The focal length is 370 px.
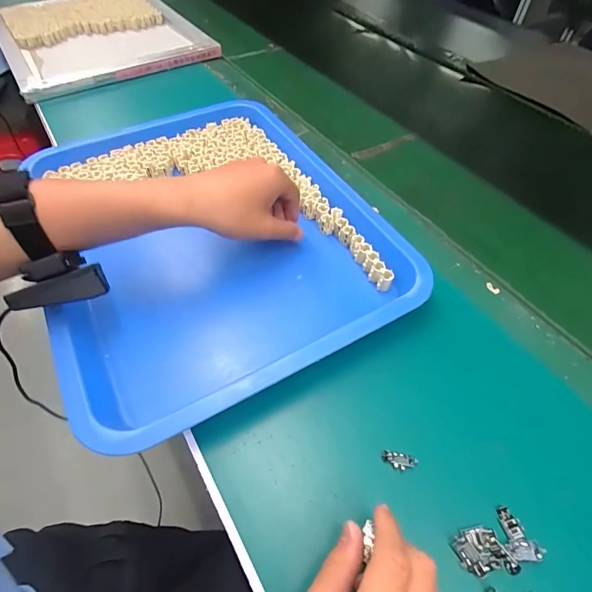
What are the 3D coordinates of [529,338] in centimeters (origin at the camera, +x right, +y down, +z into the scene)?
(23.2, 4.2, 37.0)

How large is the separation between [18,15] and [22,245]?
97.9 centimetres

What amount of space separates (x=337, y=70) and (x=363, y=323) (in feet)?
4.084

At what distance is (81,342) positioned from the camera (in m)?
0.334

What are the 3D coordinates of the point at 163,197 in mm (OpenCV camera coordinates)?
(-108, -80, 304)

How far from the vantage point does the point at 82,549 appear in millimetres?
390

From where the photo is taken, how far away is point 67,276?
30.3 centimetres

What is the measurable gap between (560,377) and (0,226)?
0.488m

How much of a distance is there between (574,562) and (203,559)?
0.340m

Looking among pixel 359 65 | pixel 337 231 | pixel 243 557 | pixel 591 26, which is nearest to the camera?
pixel 243 557

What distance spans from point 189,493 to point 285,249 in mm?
695

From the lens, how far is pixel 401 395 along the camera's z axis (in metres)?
0.363

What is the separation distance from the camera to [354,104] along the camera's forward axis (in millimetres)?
671

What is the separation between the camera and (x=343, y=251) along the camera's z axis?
17.37 inches

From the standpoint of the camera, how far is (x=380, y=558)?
0.656 ft

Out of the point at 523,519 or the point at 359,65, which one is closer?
the point at 523,519

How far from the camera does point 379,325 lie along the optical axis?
1.088 ft

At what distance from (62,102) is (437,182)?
66.1cm

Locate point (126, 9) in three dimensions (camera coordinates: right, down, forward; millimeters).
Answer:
(-415, -705, 915)

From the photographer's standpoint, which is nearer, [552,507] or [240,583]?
[552,507]

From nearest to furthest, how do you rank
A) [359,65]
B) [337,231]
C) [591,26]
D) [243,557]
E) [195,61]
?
[243,557], [337,231], [195,61], [359,65], [591,26]

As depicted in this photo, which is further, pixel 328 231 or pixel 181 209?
pixel 328 231

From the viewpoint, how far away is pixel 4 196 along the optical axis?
275 millimetres
